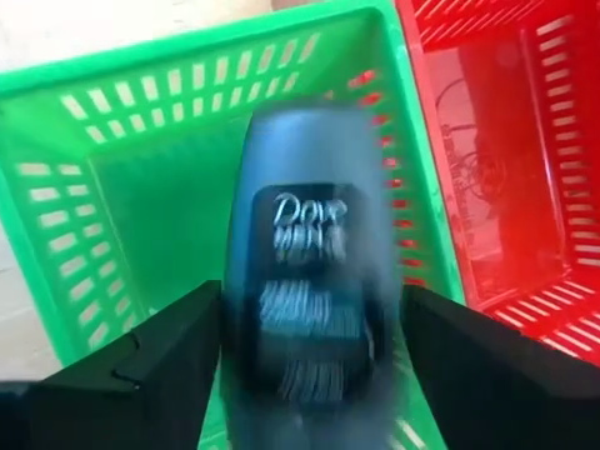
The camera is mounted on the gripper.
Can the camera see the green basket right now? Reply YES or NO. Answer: YES
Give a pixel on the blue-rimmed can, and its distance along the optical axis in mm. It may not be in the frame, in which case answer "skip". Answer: skip
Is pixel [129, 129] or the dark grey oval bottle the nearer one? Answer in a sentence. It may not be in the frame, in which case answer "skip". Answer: In the comparison between pixel [129, 129] and the dark grey oval bottle, the closer to the camera is the dark grey oval bottle.
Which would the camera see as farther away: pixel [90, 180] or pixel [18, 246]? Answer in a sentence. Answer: As for pixel [90, 180] and pixel [18, 246], the farther away is pixel [90, 180].
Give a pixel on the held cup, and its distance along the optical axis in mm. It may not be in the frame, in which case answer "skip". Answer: skip
